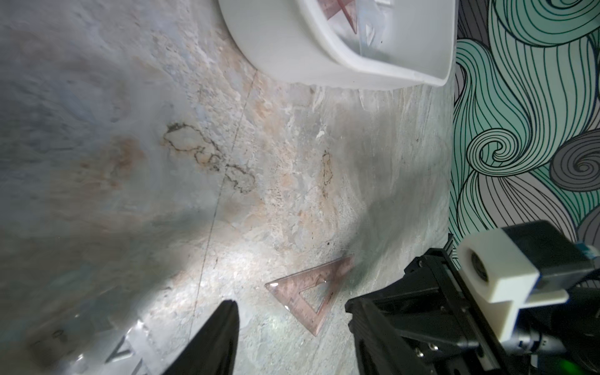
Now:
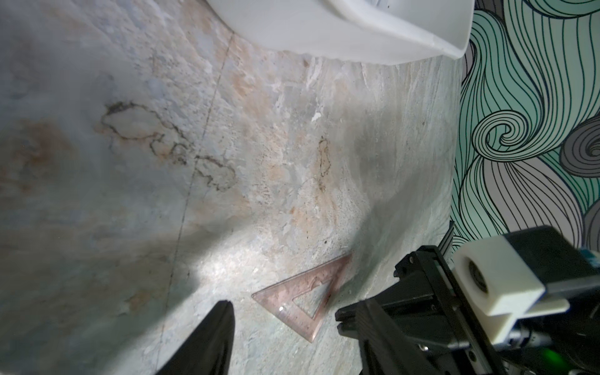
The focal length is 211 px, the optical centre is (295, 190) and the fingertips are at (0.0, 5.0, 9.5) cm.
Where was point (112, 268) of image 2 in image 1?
[163, 249]
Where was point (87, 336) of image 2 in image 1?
[143, 301]
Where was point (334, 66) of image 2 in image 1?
[335, 92]
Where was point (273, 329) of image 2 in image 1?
[282, 318]
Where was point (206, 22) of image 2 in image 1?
[237, 63]
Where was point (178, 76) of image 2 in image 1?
[216, 104]
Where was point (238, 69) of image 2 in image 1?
[260, 97]
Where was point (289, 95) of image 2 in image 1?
[298, 117]
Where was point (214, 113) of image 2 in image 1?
[241, 131]
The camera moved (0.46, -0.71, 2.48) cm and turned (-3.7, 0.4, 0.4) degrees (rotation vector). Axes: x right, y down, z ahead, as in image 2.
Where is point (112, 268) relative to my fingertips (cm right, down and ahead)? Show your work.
Match in image 1: (163, 249)
Lens distortion: small
With the camera's turn undone = (163, 249) rotated by (3.7, -0.4, -0.4) degrees = (163, 236)
Disparity in x = 163 − 112 = 51 px
Pixels from centre = 163 − 295 = -132 px
Depth = (focal length × move right − pixels from centre × move ahead) ÷ disparity = (211 × 0.46 − (-132) × 2.48) ÷ 51 = (97.06 − (-327.36)) ÷ 51 = 424.42 ÷ 51 = 8.3 cm
Right of the camera ≈ -7.3 cm
Down from the camera ≈ 2.9 cm
Offset = (right, down, depth) − fingertips = (-7.3, 2.9, 8.3) − (0.0, 5.0, 9.5) = (-7.3, -2.1, -1.2) cm
Is that point where the fingertips would close? no
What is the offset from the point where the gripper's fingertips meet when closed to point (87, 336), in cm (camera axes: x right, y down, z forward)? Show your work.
Match in image 1: (143, 301)
Lens distortion: small
With the camera's turn undone = (143, 301) rotated by (3.7, -0.4, -0.4) degrees = (146, 286)
Disparity in x = 146 − 87 = 59 px
Pixels from centre = 146 − 295 = -149 px
Depth = (focal length × move right − pixels from centre × move ahead) ÷ disparity = (211 × 0.46 − (-149) × 2.48) ÷ 59 = (97.06 − (-369.52)) ÷ 59 = 466.58 ÷ 59 = 7.9 cm
Right of the camera ≈ -7.9 cm
Down from the camera ≈ 5.1 cm
Offset = (right, down, depth) − fingertips = (-7.9, 5.1, 7.9) − (0.0, 5.0, 9.5) = (-7.9, 0.1, -1.6) cm
Is that point where the fingertips would close? no
